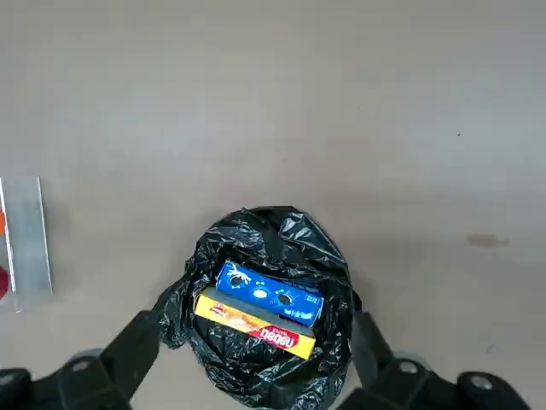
Provide the 3D position vector of the blue packet in the camera's frame, axes x right, y down, z forward, in centimetres.
=> [4.4, 15.9, 55.1]
